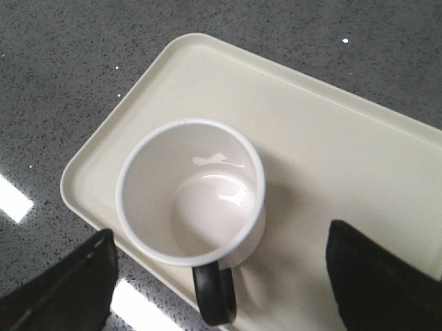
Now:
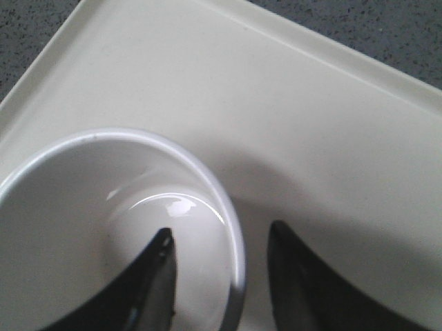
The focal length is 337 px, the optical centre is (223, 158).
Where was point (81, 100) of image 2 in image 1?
[154, 120]
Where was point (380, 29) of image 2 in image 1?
[351, 74]
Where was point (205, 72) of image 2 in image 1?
[236, 101]
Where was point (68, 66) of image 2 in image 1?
[145, 99]
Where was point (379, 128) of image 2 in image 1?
[350, 133]
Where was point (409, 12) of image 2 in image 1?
[370, 62]
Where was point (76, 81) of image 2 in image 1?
[151, 108]
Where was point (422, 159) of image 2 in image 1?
[379, 151]
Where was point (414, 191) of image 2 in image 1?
[374, 171]
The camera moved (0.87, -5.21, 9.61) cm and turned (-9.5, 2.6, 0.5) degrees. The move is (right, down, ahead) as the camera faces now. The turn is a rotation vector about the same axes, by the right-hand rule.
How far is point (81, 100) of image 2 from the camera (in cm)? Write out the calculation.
Match in image 1: (154, 120)
Lens distortion: small
Corrected for the turn = (154, 120) rotated by (9.5, -2.6, -0.5) degrees = (135, 62)
Parallax in x = 135 - 81 = 54 px
Pixels from centre = 135 - 223 = -88 px
Depth = (focal length · move right - pixels from centre · move ahead) / parallax = (337 · 0.87 - (-88) · 9.61) / 54 = (293.19 - (-845.68)) / 54 = 1138.87 / 54 = 21.1 cm
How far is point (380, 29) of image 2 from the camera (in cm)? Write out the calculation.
Match in image 1: (351, 74)
Lens distortion: small
Corrected for the turn = (351, 74) rotated by (9.5, -2.6, -0.5) degrees = (340, 12)
Parallax in x = 340 - 380 = -40 px
Pixels from centre = 340 - 223 = 117 px
Depth = (focal length · move right - pixels from centre · move ahead) / parallax = (337 · 0.87 - 117 · 9.61) / (-40) = (293.19 - 1124.37) / (-40) = -831.18 / (-40) = 20.8 cm
